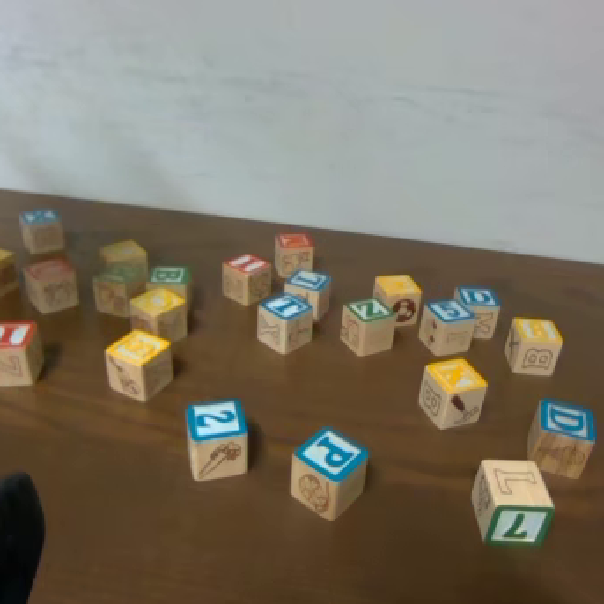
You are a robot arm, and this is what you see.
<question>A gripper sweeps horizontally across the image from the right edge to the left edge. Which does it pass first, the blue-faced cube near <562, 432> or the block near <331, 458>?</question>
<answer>The blue-faced cube.</answer>
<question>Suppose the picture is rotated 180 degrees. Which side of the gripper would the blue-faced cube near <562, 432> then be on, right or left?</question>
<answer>Left.</answer>
